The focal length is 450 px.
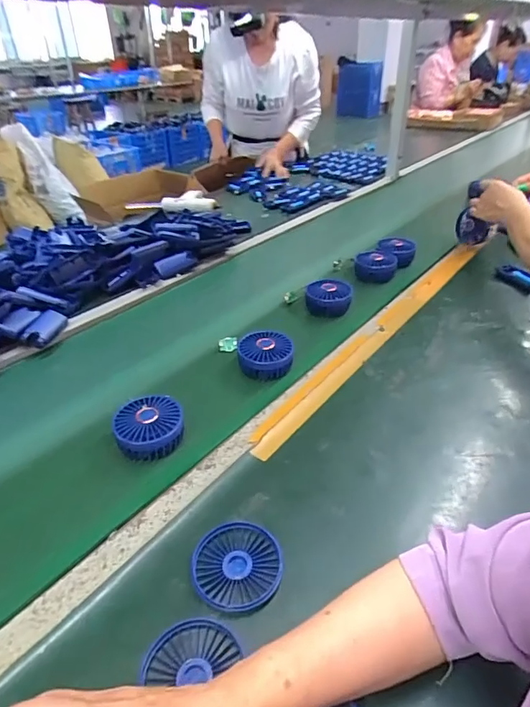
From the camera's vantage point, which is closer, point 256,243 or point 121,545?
point 121,545

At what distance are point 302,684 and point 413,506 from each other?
0.261 m

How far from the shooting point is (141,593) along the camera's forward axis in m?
0.418

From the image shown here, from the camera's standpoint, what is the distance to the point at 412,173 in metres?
1.542

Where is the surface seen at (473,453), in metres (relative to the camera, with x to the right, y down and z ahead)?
(0.263, 0.126, 0.564)

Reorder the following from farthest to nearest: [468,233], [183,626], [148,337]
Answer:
[468,233], [148,337], [183,626]

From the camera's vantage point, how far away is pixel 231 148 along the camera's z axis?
1.563 meters

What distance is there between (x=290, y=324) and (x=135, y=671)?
1.913 ft

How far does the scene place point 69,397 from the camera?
651mm

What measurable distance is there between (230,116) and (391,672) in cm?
159.7

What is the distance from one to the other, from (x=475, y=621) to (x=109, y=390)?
528mm

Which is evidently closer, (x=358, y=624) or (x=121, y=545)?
(x=358, y=624)

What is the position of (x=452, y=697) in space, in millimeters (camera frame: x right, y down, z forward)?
(152, 279, 362)

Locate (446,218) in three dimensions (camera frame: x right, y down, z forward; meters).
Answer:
(0.497, -0.371, 1.224)

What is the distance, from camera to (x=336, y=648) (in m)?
0.319

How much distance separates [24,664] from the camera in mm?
361

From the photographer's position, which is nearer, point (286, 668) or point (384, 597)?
point (286, 668)

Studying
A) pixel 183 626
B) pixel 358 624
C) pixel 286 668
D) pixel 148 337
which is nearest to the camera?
pixel 286 668

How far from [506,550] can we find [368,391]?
34.4cm

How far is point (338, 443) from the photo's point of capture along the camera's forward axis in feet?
1.890

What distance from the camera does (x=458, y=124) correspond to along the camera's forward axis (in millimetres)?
2093

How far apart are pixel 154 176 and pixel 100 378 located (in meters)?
1.149

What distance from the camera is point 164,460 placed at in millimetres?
576
